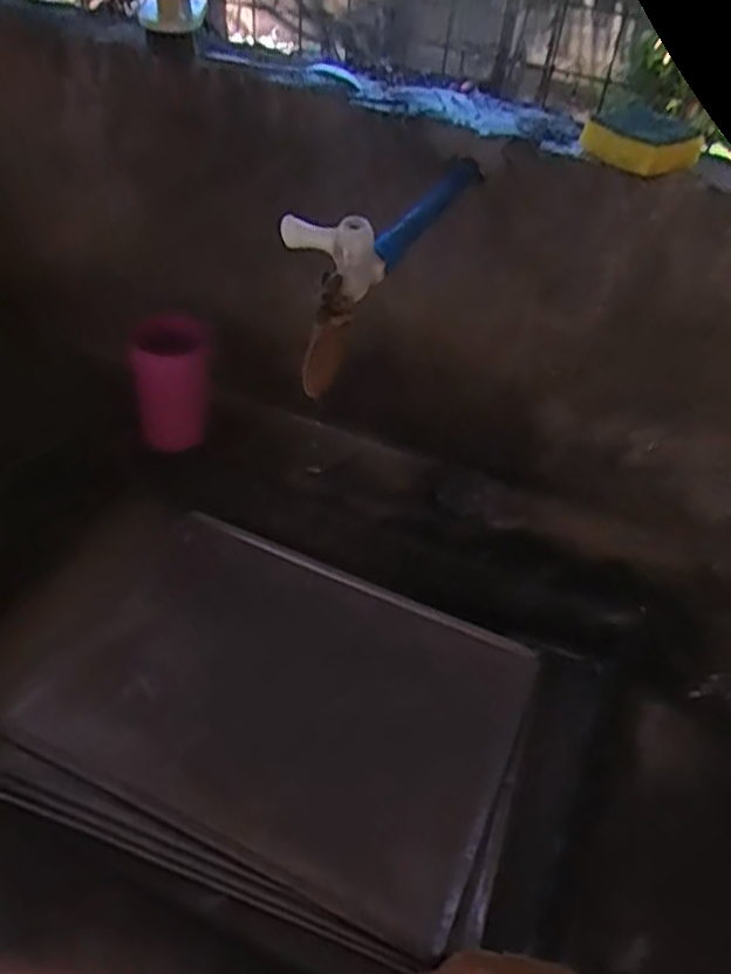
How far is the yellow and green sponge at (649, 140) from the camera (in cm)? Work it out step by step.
Edge pixels: (588, 119), (694, 163)
True size: about 10.0 cm
Apparent size = sqrt((694 - 588)^2 + (163 - 119)^2) = 115 px
Focal length: about 760 px
Distance = focal length * true size / apparent size = 760 * 10.0 / 115 = 66.1 cm
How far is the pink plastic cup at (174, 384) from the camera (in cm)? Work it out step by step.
Edge pixels: (169, 314), (169, 453)
True size: about 16.6 cm
Apparent size = 453 - 314 = 139 px
Distance = focal length * true size / apparent size = 760 * 16.6 / 139 = 90.8 cm
